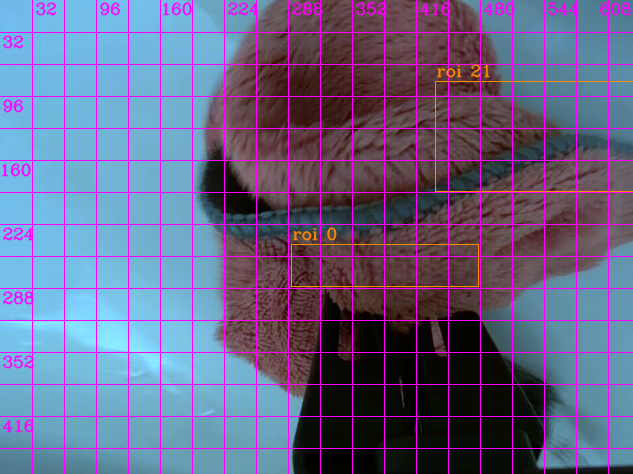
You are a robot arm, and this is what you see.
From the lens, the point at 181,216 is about 16.9 cm away.
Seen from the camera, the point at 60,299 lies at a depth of 17.7 cm.
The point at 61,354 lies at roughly 18.5 cm from the camera.
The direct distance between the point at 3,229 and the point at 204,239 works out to 7.3 cm.
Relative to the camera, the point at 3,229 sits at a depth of 17.0 cm.
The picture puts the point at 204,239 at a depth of 17.1 cm.
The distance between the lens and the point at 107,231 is 17.1 cm.
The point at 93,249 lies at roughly 17.2 cm from the camera.
